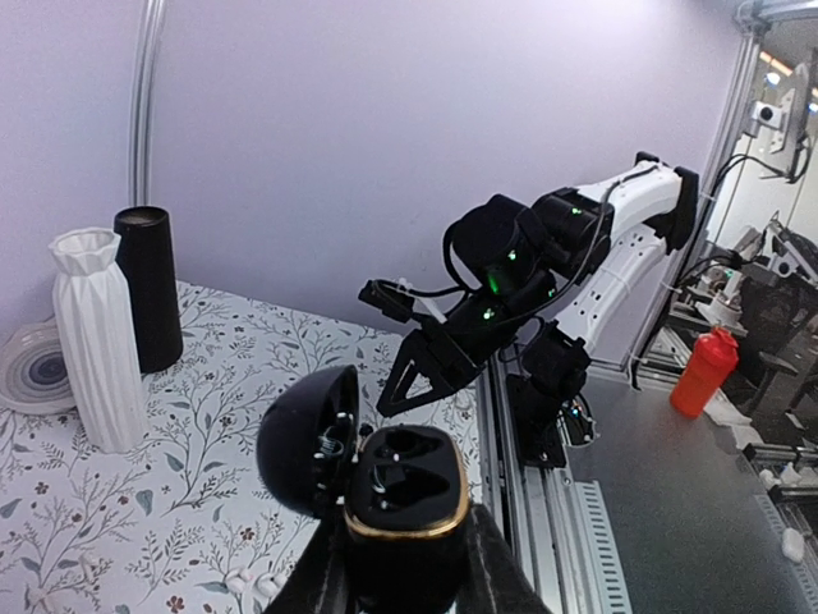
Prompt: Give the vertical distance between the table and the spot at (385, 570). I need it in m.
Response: 0.321

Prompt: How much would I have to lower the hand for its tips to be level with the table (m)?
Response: 0.306

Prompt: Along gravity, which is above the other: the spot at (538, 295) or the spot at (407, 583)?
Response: spot at (407, 583)

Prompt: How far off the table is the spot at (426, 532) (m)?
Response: 0.332

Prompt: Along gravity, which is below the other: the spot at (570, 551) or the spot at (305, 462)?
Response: spot at (570, 551)

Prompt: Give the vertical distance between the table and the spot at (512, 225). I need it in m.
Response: 0.312

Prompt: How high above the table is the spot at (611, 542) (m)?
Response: 0.000

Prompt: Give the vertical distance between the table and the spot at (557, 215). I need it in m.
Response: 0.317

